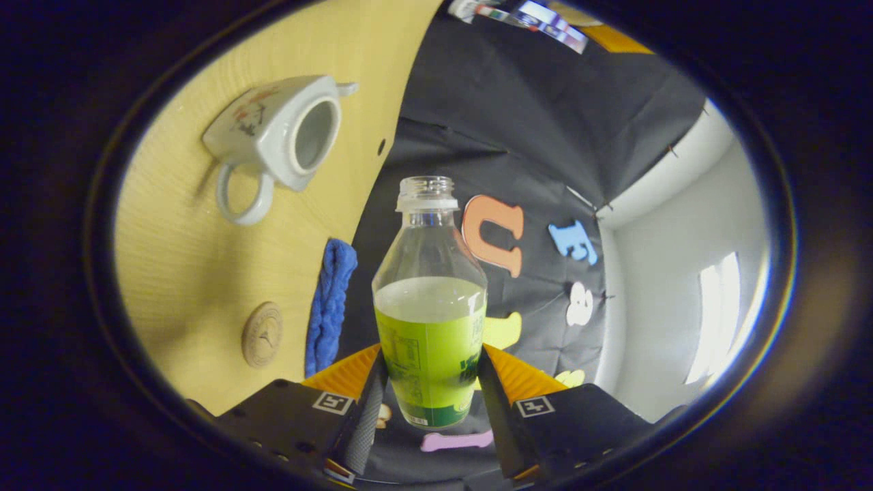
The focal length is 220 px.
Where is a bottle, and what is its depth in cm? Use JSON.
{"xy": [428, 280], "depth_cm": 9.5}
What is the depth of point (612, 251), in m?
2.384
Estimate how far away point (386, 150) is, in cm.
74.8
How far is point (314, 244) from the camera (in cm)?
35.6
